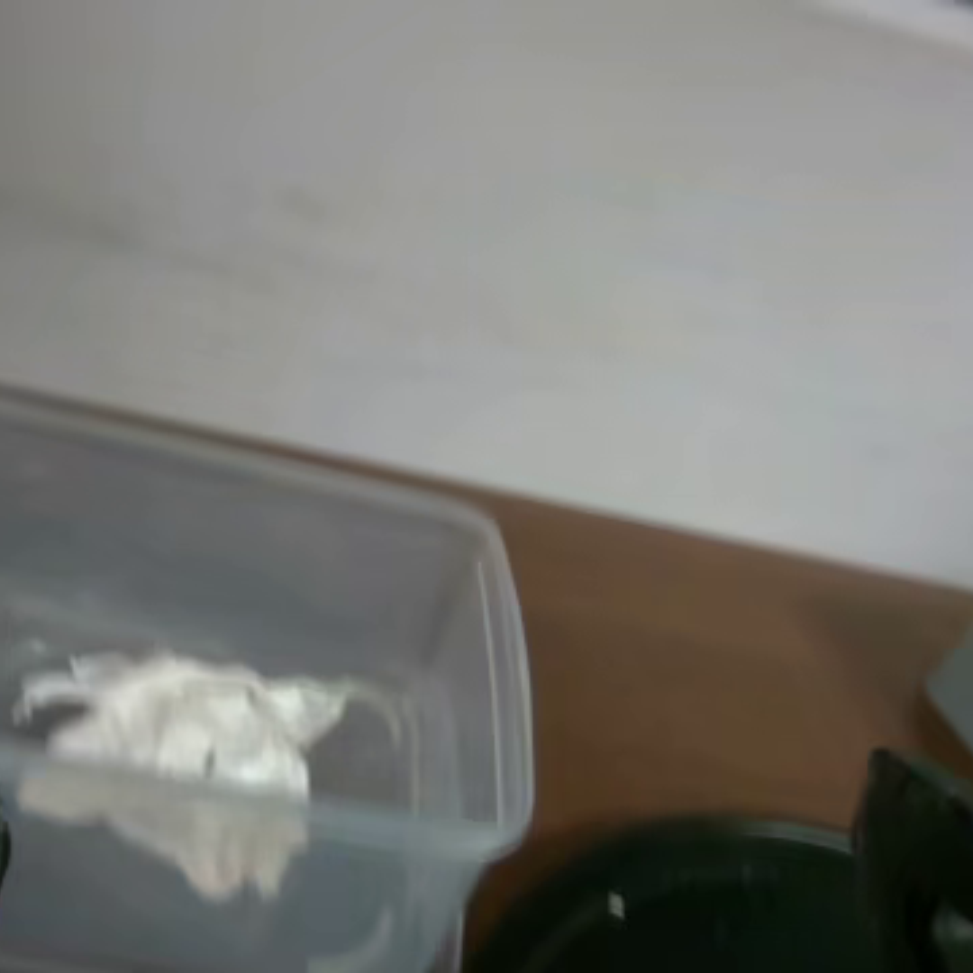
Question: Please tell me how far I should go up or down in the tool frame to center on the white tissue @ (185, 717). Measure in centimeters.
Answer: down by 14.7 cm

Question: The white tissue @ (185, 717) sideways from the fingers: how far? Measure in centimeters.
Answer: left by 9.3 cm

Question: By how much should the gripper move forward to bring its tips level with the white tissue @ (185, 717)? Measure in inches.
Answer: about 7.3 in

